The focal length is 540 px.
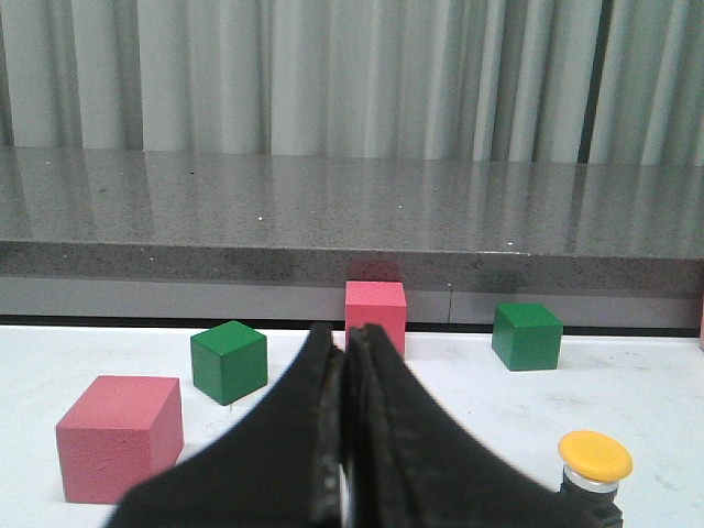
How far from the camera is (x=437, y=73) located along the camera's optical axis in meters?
1.127

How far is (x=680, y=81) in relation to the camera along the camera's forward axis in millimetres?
1159

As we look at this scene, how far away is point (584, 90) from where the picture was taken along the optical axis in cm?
114.5

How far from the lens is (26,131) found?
1.140 meters

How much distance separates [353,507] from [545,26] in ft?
3.945

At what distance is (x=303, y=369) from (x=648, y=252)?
585 millimetres

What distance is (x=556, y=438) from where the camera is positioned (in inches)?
16.98

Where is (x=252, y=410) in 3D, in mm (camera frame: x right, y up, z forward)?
(-15, -26, 82)

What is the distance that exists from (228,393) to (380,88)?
83.0 cm

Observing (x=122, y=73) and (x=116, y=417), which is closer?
(x=116, y=417)

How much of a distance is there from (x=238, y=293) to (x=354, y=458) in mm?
514

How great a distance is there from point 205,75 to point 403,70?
16.57 inches

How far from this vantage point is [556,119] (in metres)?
1.171

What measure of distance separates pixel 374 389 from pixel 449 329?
20.87 inches

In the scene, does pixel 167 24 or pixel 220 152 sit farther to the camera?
pixel 220 152

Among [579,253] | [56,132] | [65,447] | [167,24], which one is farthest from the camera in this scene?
[56,132]

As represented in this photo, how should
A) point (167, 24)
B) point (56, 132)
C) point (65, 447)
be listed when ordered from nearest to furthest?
point (65, 447)
point (167, 24)
point (56, 132)

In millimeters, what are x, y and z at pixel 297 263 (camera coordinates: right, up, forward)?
(-59, -25, 572)

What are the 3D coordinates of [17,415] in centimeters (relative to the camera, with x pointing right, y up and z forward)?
(-27.2, -14.2, 44.0)

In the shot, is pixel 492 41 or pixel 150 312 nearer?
pixel 150 312

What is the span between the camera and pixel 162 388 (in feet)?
1.238

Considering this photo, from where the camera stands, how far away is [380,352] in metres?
0.106

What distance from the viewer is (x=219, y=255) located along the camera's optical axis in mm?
570
